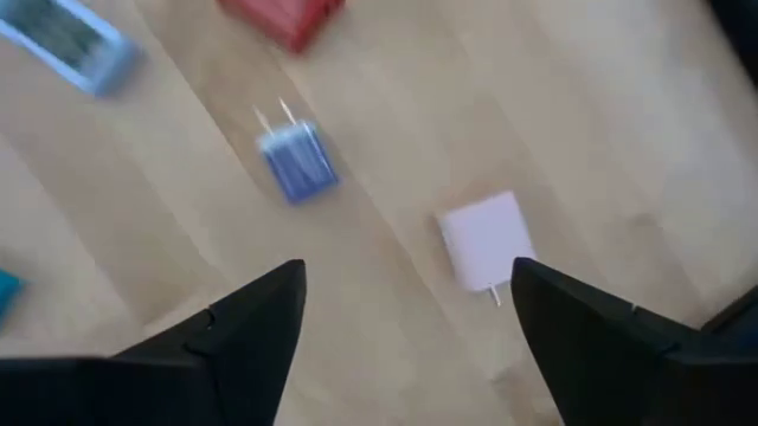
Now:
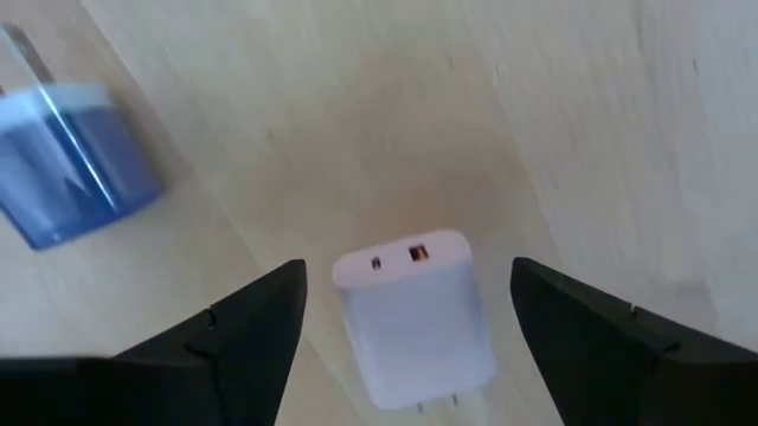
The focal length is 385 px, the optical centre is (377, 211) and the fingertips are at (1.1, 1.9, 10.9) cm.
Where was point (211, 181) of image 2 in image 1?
[363, 176]
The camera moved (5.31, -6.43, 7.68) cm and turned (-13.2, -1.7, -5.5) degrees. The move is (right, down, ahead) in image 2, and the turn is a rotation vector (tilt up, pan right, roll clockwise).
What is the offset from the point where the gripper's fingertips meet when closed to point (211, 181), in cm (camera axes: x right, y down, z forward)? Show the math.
In image 1: (363, 176)
Lens distortion: small
Without the rotation = (363, 176) rotated by (13.2, 1.7, 5.5) degrees = (382, 82)
Disparity in x = 382 − 211 = 171 px
Pixels from centre = 382 − 377 = 5 px
Depth = (focal length × move right − pixels from centre × move ahead) ÷ disparity = (385 × 5.31 − 5 × 7.68) ÷ 171 = (2044.35 − 38.4) ÷ 171 = 2005.95 ÷ 171 = 11.7 cm
Right of the camera = (x − centre x) × depth ÷ focal length = (211 − 377) × 11.7 ÷ 385 = -5.0 cm
Down from the camera = (y − centre y) × depth ÷ focal length = (181 − 211) × 11.7 ÷ 385 = -0.9 cm
Offset = (right, down, depth) − fingertips = (-5.0, -0.9, 11.7) − (1.1, 1.9, 10.9) = (-6.1, -2.8, 0.8) cm
Between the fingers? no
